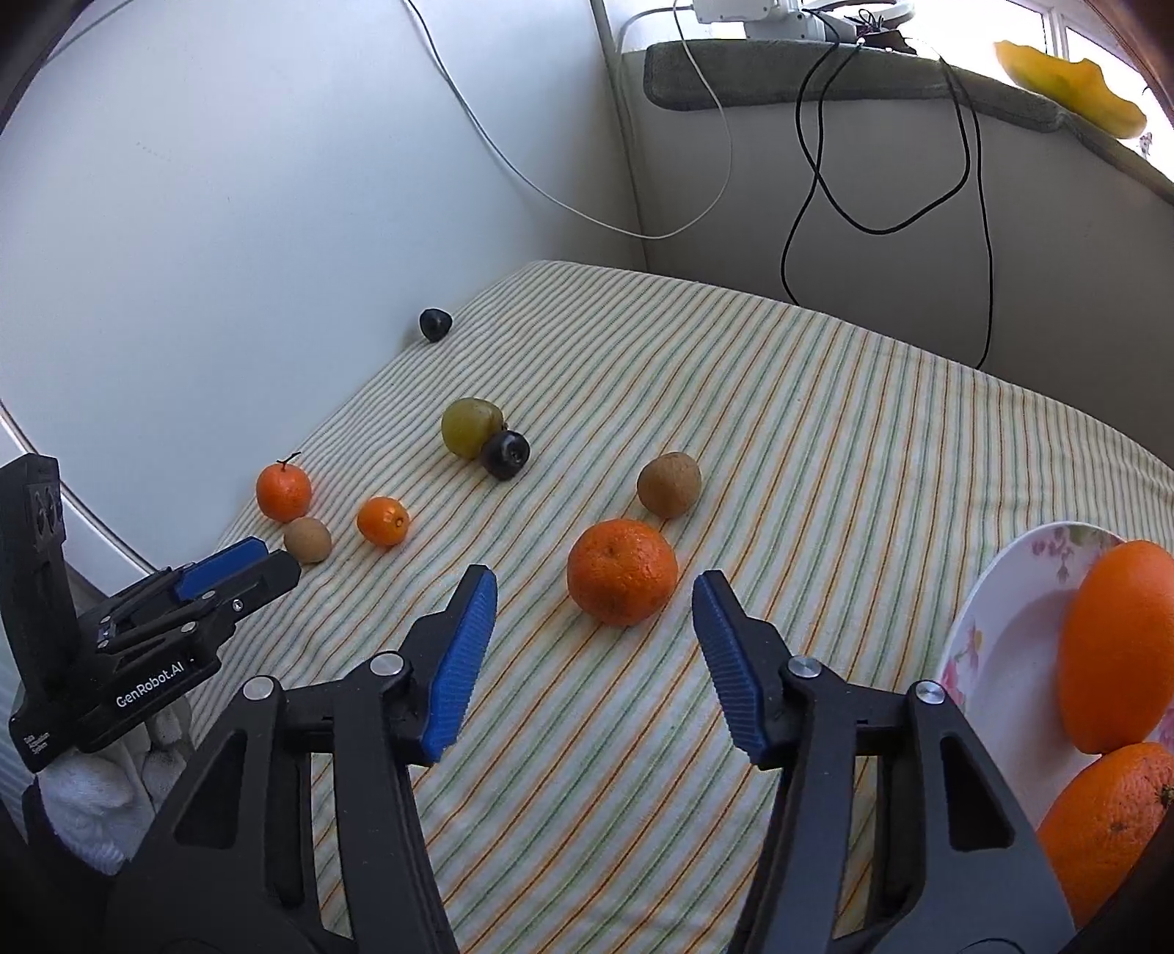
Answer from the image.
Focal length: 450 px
1. The large orange at (621, 568) is the target. Does the green grape need to go farther from the camera or closer to it to reach it? Choose one.
(a) farther
(b) closer
b
2. If the gripper fingers can only open to 9 centimetres, is the large orange at (621, 568) too wide to fit between them?
(a) Yes
(b) No
b
3. Moving the brown kiwi-like fruit at (670, 481) horizontally to reach the green grape: right or left?
(a) right
(b) left
b
